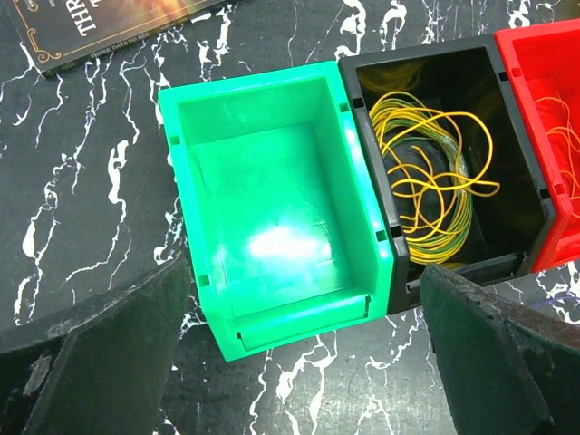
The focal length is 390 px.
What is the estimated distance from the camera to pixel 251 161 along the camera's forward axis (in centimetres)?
32.7

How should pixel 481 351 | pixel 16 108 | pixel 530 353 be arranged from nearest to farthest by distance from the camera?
pixel 530 353 < pixel 481 351 < pixel 16 108

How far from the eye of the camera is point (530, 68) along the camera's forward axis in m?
0.329

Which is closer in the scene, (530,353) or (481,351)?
(530,353)

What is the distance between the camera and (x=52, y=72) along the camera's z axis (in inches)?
12.95

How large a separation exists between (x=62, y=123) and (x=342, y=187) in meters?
0.234

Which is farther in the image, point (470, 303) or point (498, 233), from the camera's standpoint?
point (498, 233)

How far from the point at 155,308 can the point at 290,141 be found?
0.234m

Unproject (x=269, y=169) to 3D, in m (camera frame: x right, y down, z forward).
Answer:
(-0.017, -0.040, 0.327)

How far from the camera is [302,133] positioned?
1.093 feet

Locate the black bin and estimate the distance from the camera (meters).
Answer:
(449, 63), 0.290 meters

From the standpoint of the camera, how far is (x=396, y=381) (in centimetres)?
30.7

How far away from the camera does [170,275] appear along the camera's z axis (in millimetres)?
133

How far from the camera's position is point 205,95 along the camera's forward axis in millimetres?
254

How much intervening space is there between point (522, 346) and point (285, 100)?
0.787ft

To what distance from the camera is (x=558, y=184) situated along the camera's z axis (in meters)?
0.257

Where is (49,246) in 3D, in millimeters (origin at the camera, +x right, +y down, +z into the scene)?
(-186, 23, 309)

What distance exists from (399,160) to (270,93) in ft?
0.417
